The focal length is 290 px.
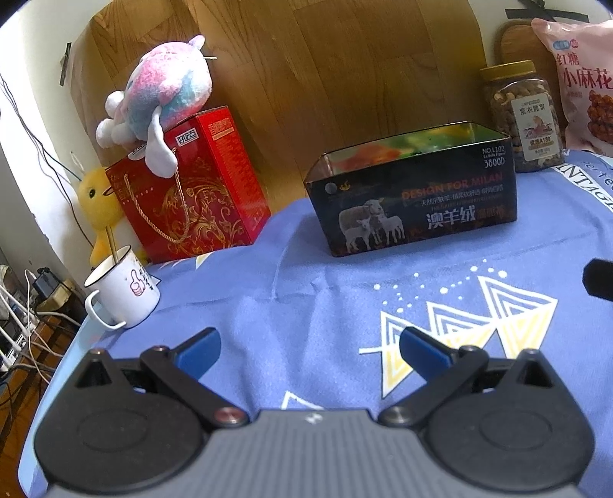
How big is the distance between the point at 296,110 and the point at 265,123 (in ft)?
0.182

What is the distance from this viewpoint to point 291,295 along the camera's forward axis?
0.860 feet

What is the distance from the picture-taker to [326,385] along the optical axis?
0.175m

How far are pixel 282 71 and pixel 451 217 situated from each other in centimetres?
32.5

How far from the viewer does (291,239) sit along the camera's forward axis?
1.135 feet

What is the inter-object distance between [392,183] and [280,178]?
0.891 ft

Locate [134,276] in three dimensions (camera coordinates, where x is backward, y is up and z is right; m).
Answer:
(-0.321, -0.018, -0.236)

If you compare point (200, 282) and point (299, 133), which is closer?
point (200, 282)

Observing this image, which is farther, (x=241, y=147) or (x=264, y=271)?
(x=241, y=147)

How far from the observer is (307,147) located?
43.3 centimetres

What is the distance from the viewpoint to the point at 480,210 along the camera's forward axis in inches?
9.27

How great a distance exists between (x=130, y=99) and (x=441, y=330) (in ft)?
1.393

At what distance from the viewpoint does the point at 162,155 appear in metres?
0.298

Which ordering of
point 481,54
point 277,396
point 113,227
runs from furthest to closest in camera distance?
1. point 113,227
2. point 481,54
3. point 277,396

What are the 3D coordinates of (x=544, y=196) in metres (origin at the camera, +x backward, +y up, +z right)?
(-0.238, 0.075, 0.262)

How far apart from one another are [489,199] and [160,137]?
36.7 cm

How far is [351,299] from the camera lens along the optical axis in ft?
0.755

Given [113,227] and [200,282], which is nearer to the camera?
[200,282]

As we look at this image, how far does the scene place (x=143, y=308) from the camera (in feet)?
1.079

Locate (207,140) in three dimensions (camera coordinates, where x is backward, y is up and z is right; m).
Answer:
(-0.319, 0.155, -0.134)

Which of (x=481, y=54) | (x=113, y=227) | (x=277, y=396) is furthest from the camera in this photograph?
(x=113, y=227)

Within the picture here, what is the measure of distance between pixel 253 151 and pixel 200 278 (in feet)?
0.765

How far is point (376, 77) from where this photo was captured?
1.146 feet
